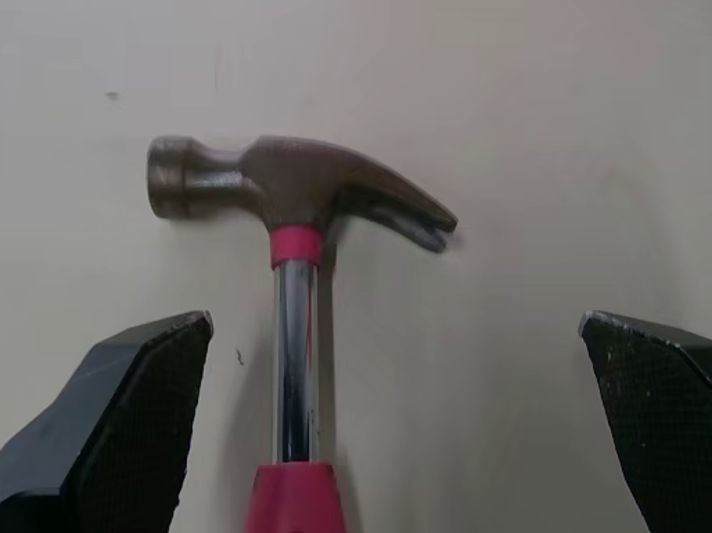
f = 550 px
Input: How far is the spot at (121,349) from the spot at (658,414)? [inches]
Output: Looks like 3.0 in.
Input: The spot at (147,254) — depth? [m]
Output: Somewhere near 0.130 m.
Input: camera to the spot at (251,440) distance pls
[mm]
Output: 113 mm.
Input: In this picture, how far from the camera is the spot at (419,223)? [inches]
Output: Somewhere near 5.4 in.
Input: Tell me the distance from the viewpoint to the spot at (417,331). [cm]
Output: 12.7 cm or so.
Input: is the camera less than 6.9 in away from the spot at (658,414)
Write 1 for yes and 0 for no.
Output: 1
